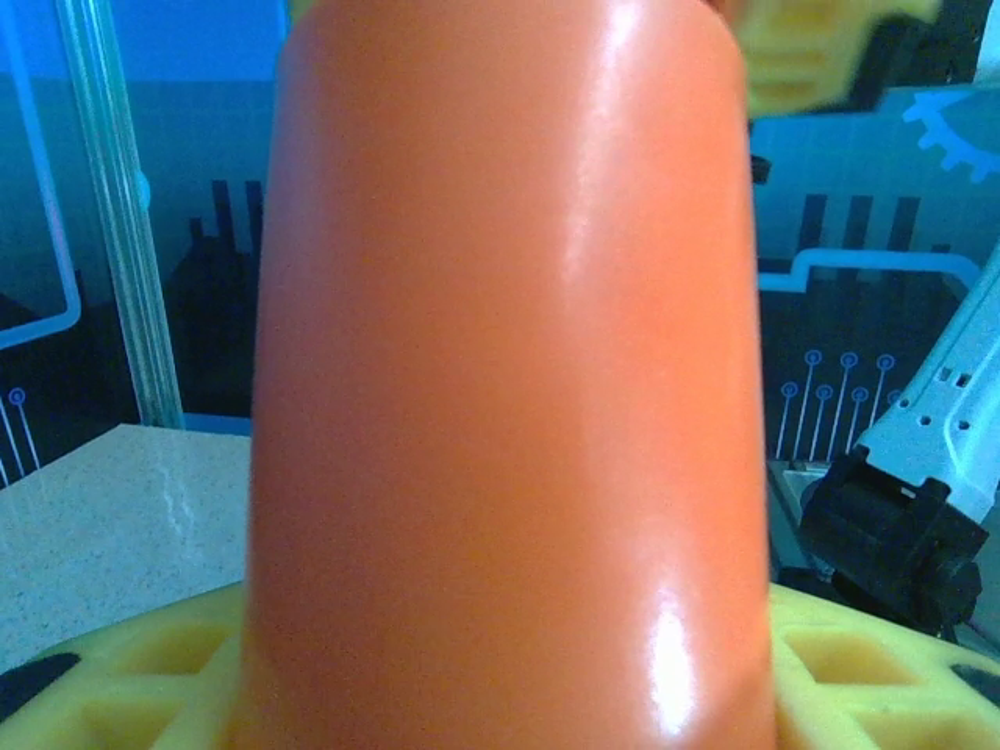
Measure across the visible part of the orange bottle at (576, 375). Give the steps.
Physical size ≈ 5.0 cm
Endpoints: (257, 375), (758, 375)
Size in the image = 758 − 257 = 501 px
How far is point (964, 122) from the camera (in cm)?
56.4
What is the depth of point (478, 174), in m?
0.051
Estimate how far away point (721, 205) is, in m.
0.058
